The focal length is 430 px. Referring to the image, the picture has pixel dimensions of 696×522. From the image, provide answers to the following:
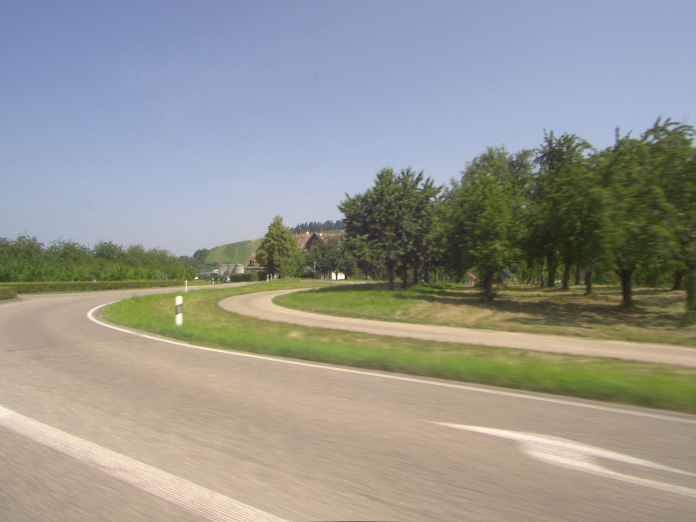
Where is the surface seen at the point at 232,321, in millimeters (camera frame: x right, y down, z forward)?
(-4236, 2136, 15699)

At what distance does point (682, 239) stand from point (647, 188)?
2.18 metres

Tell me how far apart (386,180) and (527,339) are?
56.9 feet

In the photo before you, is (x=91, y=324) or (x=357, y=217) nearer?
(x=91, y=324)

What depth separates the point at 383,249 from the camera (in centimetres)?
2793

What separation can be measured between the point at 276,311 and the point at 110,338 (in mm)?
10189

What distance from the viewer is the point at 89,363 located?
23.7ft

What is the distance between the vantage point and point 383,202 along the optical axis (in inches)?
1103

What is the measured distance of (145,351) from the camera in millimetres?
8385

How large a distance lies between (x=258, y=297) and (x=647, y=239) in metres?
22.8

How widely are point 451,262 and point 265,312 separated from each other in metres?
10.2

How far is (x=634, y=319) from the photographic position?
1824 centimetres

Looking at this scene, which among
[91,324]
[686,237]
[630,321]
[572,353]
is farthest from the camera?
[630,321]

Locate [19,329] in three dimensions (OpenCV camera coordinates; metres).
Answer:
(-8.91, 1.78, 11.66)

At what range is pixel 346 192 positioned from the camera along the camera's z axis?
29.2 meters

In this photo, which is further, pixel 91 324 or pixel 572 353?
pixel 91 324

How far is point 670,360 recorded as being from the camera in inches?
361

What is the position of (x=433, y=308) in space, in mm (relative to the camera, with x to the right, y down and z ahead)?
(3901, 2072, 19380)

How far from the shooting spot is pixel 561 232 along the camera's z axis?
2079cm

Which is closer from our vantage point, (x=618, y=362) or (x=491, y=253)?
(x=618, y=362)

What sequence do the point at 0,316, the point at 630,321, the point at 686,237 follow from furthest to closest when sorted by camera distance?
the point at 630,321 → the point at 0,316 → the point at 686,237

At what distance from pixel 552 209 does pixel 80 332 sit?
1856 cm

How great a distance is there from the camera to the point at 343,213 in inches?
1170
